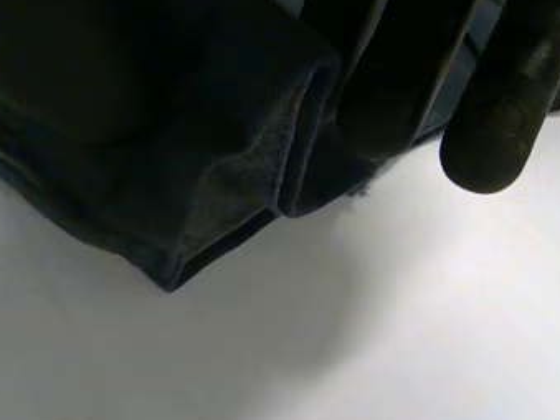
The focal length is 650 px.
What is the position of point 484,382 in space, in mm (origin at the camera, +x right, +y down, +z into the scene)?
(58, 49, 187)

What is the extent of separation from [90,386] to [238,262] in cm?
4.9

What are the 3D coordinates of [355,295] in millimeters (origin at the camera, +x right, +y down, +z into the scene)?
(20, 23, 176)

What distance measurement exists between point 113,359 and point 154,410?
0.012 meters

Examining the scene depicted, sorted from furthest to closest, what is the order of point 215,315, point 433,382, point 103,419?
point 433,382, point 215,315, point 103,419

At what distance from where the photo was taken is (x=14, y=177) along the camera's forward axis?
0.128 meters

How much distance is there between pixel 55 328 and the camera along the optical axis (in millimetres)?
121

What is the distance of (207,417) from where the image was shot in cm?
12.9

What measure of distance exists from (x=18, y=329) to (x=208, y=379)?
39 mm

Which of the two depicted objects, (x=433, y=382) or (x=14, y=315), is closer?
(x=14, y=315)

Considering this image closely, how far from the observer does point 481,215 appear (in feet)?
0.802

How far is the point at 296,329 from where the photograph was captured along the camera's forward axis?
15.6 cm

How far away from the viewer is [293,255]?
0.171 m

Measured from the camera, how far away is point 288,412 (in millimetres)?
141

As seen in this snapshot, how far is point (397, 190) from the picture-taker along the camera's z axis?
0.218 meters
